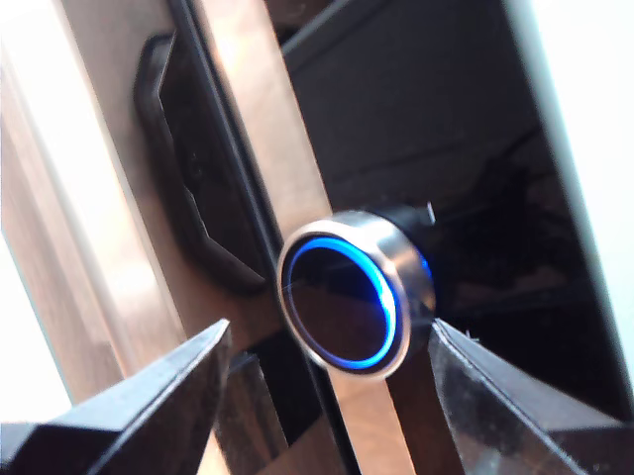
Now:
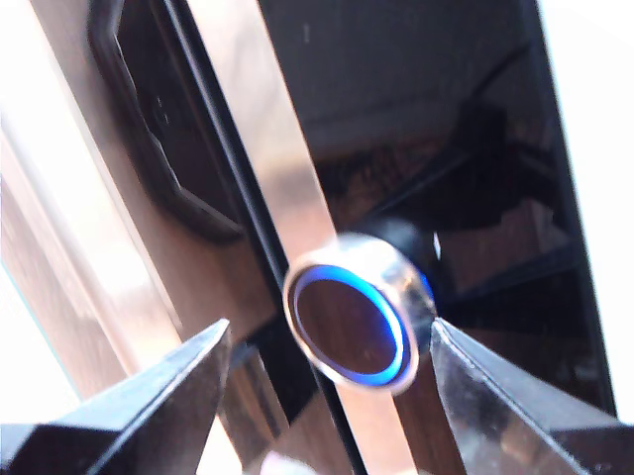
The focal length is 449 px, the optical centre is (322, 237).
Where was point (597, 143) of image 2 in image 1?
[579, 55]
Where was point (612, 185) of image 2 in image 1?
[599, 99]
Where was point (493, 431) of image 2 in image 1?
on the gripper
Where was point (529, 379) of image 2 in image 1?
on the gripper
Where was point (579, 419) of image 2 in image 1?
on the gripper
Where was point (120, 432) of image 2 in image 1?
on the gripper
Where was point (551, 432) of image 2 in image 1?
on the gripper
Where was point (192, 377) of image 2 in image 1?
on the gripper
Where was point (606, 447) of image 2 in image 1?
on the gripper
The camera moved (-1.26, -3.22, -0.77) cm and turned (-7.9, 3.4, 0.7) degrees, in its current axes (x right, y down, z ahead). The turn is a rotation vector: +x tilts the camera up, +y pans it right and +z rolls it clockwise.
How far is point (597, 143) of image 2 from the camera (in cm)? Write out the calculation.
Match in image 1: (579, 55)
Lens distortion: small
Corrected for the turn = (579, 55) rotated by (7.9, -3.4, -0.7) degrees = (558, -18)
Disparity in y = -18 − 143 = -161 px
Pixels from centre = -18 − 237 = -255 px
Depth = (focal length × move down − pixels from centre × move ahead) ÷ disparity = (449 × (-3.22) − (-255) × (-0.77)) ÷ (-161) = (-1445.78 − 196.35) ÷ (-161) = -1642.13 ÷ (-161) = 10.2 cm
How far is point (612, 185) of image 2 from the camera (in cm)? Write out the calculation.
Match in image 1: (599, 99)
Lens distortion: small
Corrected for the turn = (599, 99) rotated by (7.9, -3.4, -0.7) degrees = (575, 31)
Disparity in y = 31 − 185 = -154 px
Pixels from centre = 31 − 237 = -206 px
Depth = (focal length × move down − pixels from centre × move ahead) ÷ disparity = (449 × (-3.22) − (-206) × (-0.77)) ÷ (-154) = (-1445.78 − 158.62) ÷ (-154) = -1604.4 ÷ (-154) = 10.4 cm
